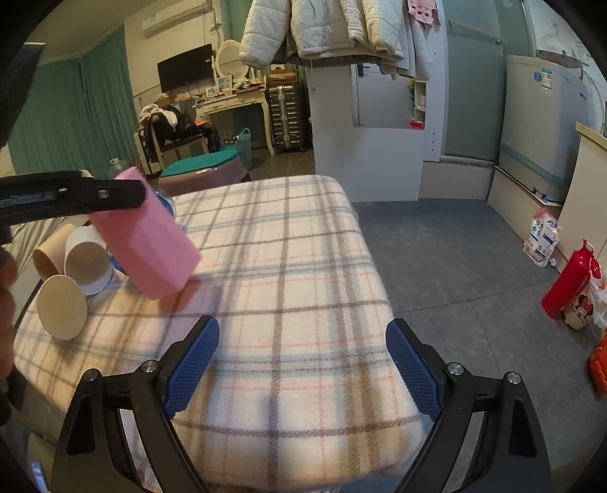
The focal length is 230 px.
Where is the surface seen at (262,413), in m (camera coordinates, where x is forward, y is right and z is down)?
(0.117, -0.025, 0.097)

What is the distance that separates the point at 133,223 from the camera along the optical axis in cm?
12.7

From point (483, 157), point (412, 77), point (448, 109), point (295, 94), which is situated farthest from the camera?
point (295, 94)

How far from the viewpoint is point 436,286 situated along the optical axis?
2.606 feet

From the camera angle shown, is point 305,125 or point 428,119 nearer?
point 428,119

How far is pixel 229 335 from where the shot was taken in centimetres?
16.3

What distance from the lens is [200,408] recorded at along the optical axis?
118mm

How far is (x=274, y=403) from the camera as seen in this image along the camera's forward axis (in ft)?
0.400

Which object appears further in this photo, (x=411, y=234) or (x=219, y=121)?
(x=219, y=121)

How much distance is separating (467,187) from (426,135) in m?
0.474

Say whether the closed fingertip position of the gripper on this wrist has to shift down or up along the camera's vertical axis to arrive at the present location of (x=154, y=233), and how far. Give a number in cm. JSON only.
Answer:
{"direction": "up", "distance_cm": 5.2}

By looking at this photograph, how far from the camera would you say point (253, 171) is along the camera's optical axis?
1925 mm

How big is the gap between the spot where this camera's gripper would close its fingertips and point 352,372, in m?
0.049

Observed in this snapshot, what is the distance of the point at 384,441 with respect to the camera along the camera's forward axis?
0.095 meters

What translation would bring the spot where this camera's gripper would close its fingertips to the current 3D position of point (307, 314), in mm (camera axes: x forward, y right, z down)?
(43, 2, 8)

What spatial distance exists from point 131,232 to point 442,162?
1.472 meters

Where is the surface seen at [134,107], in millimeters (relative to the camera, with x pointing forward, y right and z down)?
(2029, -2253, -1959)

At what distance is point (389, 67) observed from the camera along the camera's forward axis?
763 mm

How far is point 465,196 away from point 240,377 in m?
1.642

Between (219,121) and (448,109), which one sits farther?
(219,121)

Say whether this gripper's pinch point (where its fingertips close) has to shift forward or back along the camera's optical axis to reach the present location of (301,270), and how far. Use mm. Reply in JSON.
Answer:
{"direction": "forward", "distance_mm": 79}

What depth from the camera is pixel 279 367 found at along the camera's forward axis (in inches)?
5.56

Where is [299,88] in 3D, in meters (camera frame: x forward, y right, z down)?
(1.821, -0.039, -1.574)

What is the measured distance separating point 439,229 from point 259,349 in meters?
1.176

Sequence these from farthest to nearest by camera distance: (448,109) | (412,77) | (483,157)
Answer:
1. (483,157)
2. (448,109)
3. (412,77)

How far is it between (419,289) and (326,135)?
0.828 m

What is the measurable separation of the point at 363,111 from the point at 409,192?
1.771ft
